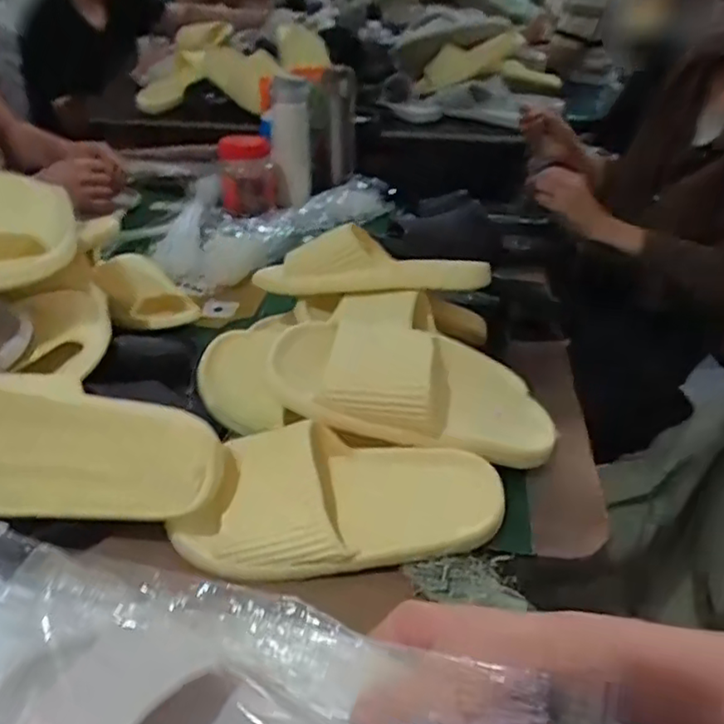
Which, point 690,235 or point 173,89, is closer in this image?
point 690,235

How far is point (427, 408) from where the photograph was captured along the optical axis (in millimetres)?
519

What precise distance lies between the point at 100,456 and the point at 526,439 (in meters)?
0.363

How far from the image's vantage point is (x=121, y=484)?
1.604ft

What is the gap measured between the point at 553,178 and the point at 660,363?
403 mm

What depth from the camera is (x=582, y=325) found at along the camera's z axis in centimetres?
106.5

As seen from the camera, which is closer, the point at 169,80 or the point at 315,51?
the point at 169,80

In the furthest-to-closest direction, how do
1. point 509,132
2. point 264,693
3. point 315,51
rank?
point 315,51
point 509,132
point 264,693

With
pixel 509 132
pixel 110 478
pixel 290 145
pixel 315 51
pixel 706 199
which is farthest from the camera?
pixel 315 51

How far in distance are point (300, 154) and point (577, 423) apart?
75.1cm

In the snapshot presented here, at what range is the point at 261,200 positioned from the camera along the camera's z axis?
1.193 metres

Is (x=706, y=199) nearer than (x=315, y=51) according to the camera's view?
Yes

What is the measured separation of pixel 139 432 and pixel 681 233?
0.830m

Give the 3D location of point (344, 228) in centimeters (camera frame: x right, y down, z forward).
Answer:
(-1.7, -13.3, 64.1)

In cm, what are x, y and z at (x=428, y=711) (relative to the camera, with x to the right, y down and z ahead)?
(3.9, 20.5, 37.8)

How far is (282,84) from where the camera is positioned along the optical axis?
45.56 inches

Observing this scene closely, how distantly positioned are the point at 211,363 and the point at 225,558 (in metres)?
0.196

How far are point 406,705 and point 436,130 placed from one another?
48.07 inches

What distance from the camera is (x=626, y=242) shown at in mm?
952

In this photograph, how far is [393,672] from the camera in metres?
0.388

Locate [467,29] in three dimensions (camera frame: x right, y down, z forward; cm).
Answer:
(24.1, -76.2, 147.5)

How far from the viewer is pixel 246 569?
0.499 m

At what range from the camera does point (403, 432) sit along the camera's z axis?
1.747 feet
